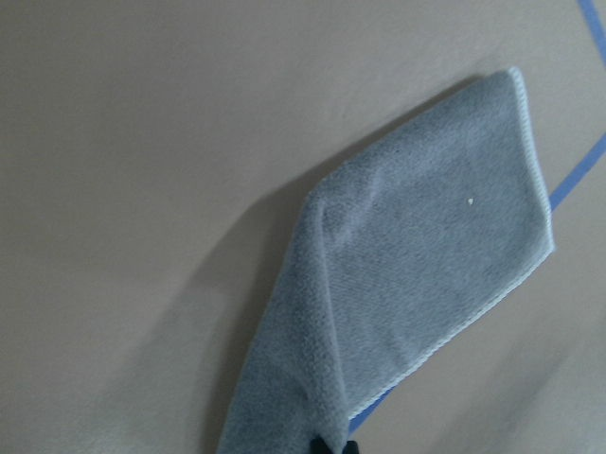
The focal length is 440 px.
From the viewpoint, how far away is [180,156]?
191mm

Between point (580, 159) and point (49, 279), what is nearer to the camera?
point (49, 279)

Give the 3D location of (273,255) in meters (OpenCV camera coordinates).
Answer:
(-0.014, 0.013, 0.213)

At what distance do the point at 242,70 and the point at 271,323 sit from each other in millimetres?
117

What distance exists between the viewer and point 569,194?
277 millimetres

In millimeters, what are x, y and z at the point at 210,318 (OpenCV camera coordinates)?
(-43, 42, 207)

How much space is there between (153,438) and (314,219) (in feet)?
0.421

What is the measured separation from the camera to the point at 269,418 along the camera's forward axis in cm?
20.0

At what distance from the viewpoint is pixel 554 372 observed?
300mm

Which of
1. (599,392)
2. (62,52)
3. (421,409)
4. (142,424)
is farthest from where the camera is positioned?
(599,392)

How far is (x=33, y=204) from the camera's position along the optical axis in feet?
0.572

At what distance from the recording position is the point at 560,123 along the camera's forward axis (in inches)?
10.41

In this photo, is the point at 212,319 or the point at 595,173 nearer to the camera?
the point at 212,319

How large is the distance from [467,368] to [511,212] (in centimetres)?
9.8

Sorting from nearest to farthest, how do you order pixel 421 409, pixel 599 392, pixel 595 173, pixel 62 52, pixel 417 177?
pixel 62 52 < pixel 417 177 < pixel 421 409 < pixel 595 173 < pixel 599 392

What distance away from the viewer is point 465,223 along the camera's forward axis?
24.4cm

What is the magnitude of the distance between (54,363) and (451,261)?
20.1 centimetres

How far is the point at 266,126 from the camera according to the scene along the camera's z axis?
0.664 ft

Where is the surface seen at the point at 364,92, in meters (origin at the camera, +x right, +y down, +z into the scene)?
(0.030, -0.067, 0.216)

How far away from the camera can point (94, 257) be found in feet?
0.608

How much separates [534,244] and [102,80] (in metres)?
0.247

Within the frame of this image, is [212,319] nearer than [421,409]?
Yes

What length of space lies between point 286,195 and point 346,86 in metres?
0.060
